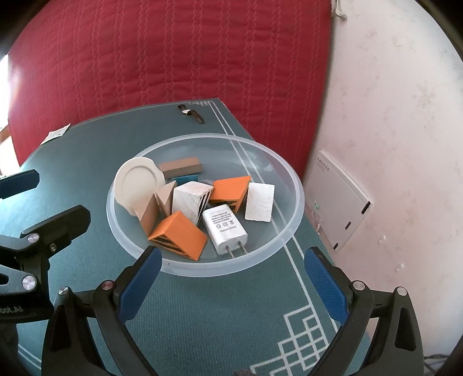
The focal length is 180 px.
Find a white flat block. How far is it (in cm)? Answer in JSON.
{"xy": [260, 202], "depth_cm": 19.6}
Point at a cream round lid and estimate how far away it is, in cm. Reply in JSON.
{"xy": [137, 185], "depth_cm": 17.6}
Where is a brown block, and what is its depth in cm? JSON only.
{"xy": [181, 166], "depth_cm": 23.7}
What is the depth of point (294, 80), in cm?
60.1
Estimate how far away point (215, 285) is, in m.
0.142
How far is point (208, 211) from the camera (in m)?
0.173
